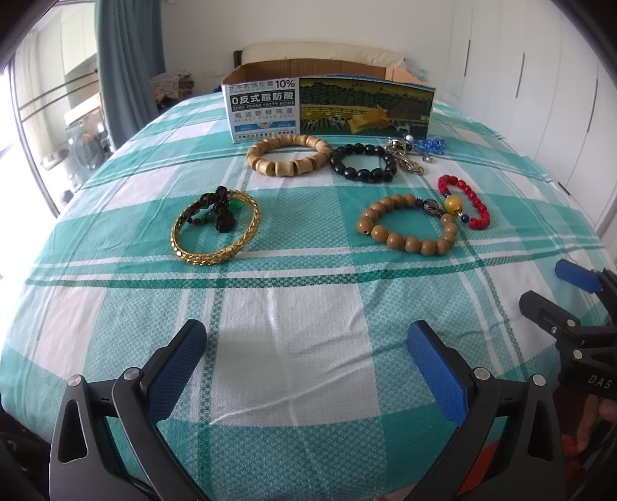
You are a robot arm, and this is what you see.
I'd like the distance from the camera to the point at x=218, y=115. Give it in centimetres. 37.2 centimetres
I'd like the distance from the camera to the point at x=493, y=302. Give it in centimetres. 11.6 centimetres
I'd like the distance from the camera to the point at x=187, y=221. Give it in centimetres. 15.6 centimetres
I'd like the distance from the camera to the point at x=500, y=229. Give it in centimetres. 16.3 centimetres
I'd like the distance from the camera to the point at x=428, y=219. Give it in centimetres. 16.8 centimetres
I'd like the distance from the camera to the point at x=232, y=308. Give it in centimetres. 11.9 centimetres
